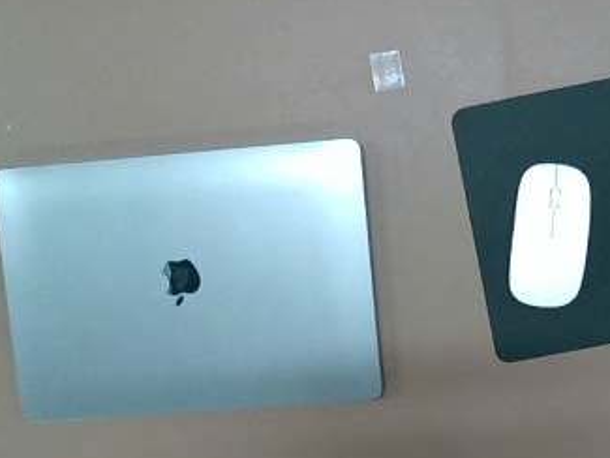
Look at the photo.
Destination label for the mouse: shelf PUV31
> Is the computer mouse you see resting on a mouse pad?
Yes, it is.
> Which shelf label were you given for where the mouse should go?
Shelf PUV31.
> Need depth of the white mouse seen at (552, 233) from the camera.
56 centimeters.
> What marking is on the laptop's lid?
It has a dark apple-shaped logo with a bite taken out of it.
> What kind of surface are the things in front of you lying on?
A plain brownish flat surface.
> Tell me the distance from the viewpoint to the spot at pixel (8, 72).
64 centimeters.
